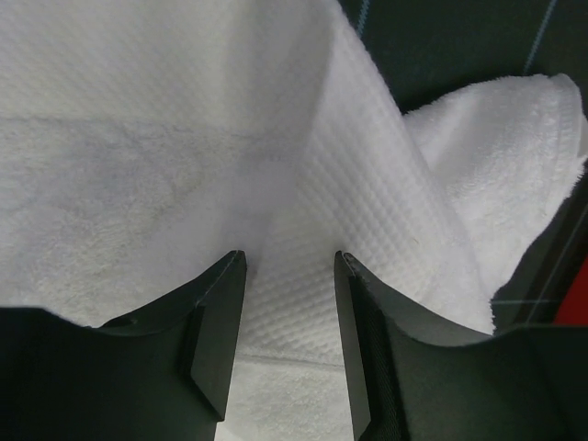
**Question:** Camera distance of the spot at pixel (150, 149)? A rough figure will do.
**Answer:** It's roughly 16 centimeters from the lens.

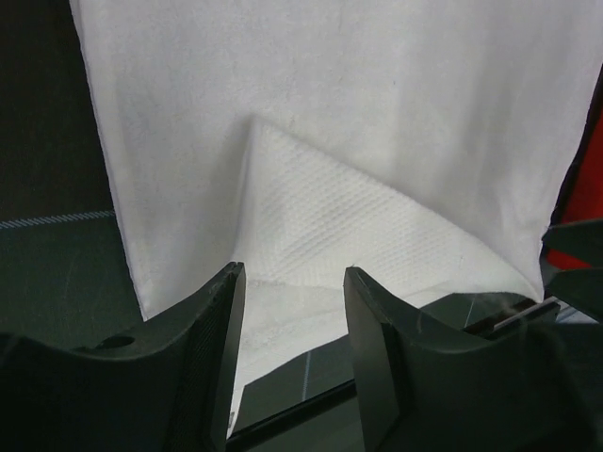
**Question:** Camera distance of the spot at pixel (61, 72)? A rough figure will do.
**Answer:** It's roughly 14 centimeters from the lens.

